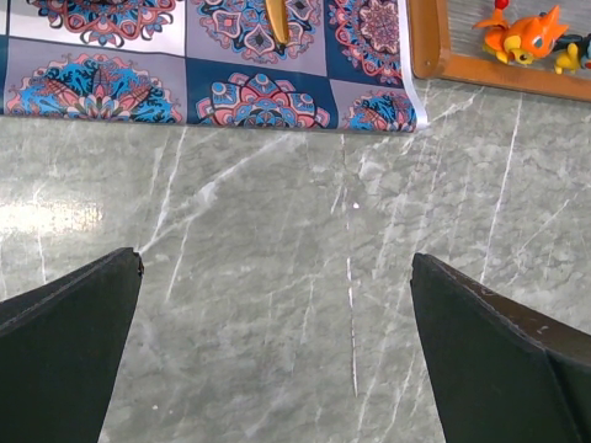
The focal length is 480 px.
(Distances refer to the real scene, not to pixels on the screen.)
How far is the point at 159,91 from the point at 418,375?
299 millimetres

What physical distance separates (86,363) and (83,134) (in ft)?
0.81

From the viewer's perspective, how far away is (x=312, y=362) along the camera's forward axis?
1.197ft

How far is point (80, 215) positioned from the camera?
0.32m

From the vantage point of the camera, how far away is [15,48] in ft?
1.01

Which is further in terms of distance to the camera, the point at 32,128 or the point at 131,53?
the point at 131,53

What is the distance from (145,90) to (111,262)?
0.24m

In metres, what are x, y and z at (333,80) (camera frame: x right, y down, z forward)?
(0.031, -0.116, 0.393)

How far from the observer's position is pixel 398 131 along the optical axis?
403 mm

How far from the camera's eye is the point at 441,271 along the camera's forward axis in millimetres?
122

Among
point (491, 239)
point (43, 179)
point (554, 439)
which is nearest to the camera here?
point (554, 439)

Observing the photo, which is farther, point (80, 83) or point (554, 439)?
point (80, 83)

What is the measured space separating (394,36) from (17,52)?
0.983 ft

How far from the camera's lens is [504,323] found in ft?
0.29

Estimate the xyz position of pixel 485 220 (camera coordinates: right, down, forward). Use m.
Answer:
(0.174, -0.001, 0.442)

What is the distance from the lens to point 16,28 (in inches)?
12.22

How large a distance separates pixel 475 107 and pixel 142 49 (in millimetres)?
303

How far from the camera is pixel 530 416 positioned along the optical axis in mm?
75

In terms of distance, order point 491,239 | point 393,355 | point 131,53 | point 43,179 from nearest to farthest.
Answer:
1. point 43,179
2. point 131,53
3. point 393,355
4. point 491,239

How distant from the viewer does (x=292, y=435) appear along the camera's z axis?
1.160 ft

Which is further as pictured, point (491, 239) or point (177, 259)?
point (491, 239)

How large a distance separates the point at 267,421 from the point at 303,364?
1.84 inches

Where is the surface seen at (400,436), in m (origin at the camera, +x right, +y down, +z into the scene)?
(0.083, 0.170, 0.386)
